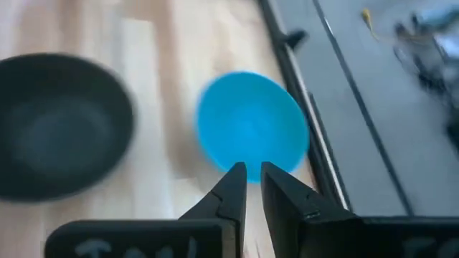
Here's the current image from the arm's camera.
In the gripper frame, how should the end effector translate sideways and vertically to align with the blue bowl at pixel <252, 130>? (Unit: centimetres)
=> right by 2.2 and down by 6.4
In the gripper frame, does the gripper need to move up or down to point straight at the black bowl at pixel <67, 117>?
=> down
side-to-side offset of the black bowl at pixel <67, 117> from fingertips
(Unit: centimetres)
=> left by 20.3
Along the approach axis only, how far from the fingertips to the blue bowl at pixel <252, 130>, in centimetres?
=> 22.4
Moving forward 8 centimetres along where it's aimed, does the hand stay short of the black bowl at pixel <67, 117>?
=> Yes.
